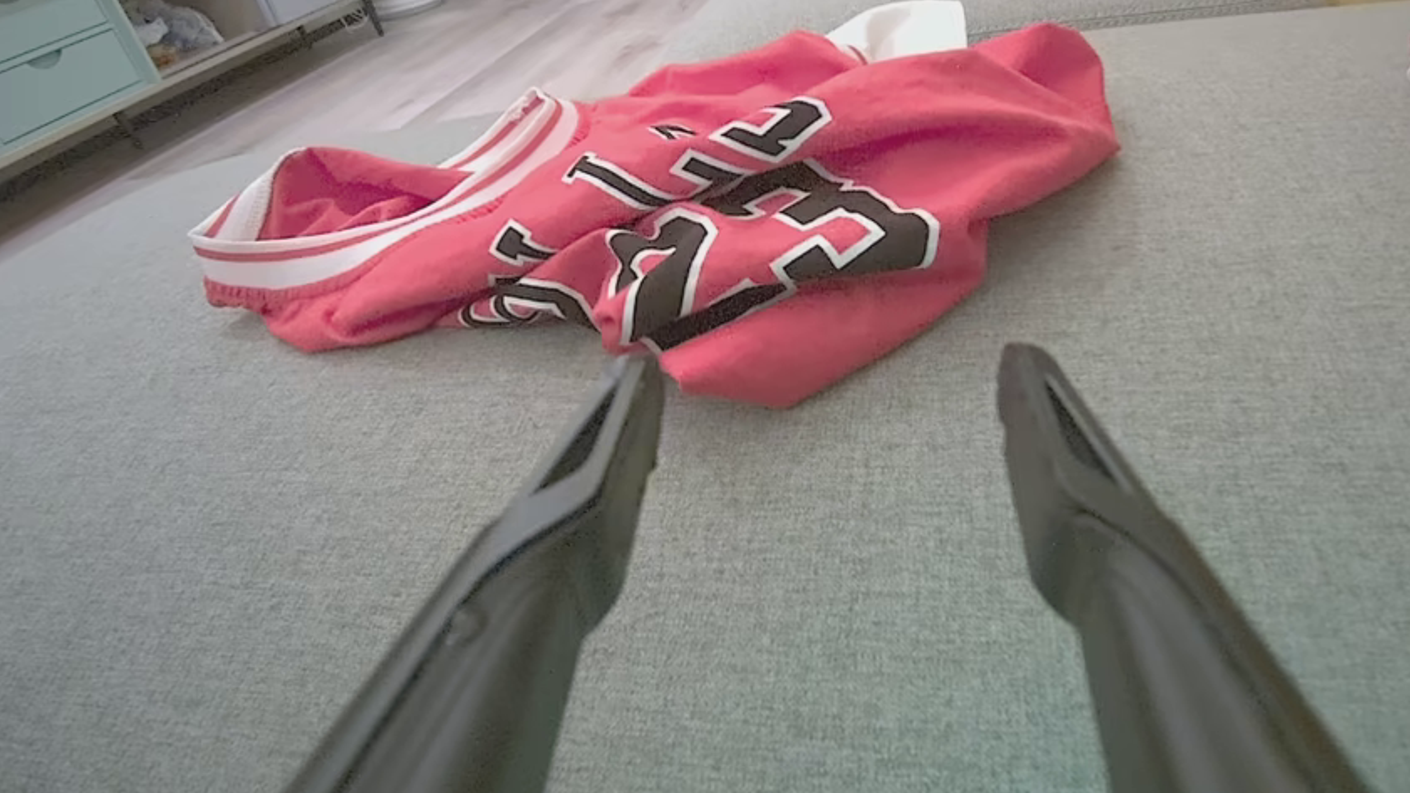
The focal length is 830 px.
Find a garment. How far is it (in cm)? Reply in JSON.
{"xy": [738, 213], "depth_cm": 23.7}
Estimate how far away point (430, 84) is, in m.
2.20
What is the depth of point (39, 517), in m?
0.25
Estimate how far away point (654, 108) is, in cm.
29.6
